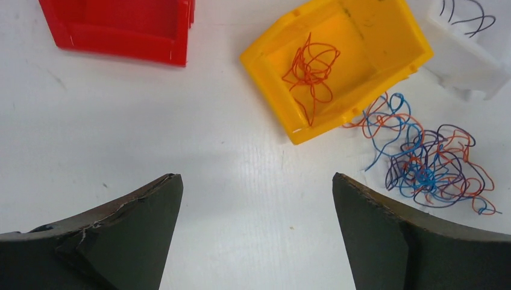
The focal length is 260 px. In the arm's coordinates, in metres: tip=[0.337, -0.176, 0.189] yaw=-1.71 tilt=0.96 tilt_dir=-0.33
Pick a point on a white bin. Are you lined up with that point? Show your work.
White bin: at (469, 63)
Spot straight below the gripper: (219, 171)
Error right in the image ≈ 0.311 m
Error up in the image ≈ 0.137 m
Image right, in the arm's axes = (cos(yaw), sin(yaw)) = (cos(-1.71), sin(-1.71)) = (-0.139, -0.990)
Image up, in the arm's axes = (-sin(yaw), cos(yaw)) = (0.990, -0.139)
Move = error right × image right + error up × image up = 0.311 × (-0.139, -0.990) + 0.137 × (0.990, -0.139) = (0.092, -0.327) m
Goal = tip + move = (0.337, -0.176) + (0.092, -0.327) = (0.429, -0.503) m
Length of the move = √(0.092² + (-0.327)²) = 0.340 m
Lined up (within 0.02 m)? 0.340 ≥ 0.02, so no
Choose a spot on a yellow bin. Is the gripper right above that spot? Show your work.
Yellow bin: at (341, 48)
Spot straight below the gripper: (219, 171)
Error right in the image ≈ 0.160 m
Error up in the image ≈ 0.163 m
Image right, in the arm's axes = (cos(yaw), sin(yaw)) = (cos(-1.71), sin(-1.71)) = (-0.139, -0.990)
Image up, in the arm's axes = (-sin(yaw), cos(yaw)) = (0.990, -0.139)
Move = error right × image right + error up × image up = 0.160 × (-0.139, -0.990) + 0.163 × (0.990, -0.139) = (0.139, -0.181) m
Goal = tip + move = (0.337, -0.176) + (0.139, -0.181) = (0.476, -0.357) m
Length of the move = √(0.139² + (-0.181)²) = 0.228 m
Lined up (within 0.02 m)? 0.228 ≥ 0.02, so no
